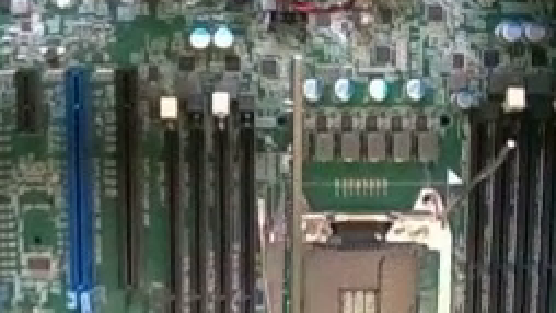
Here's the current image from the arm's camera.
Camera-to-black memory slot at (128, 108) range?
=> 13.8 inches
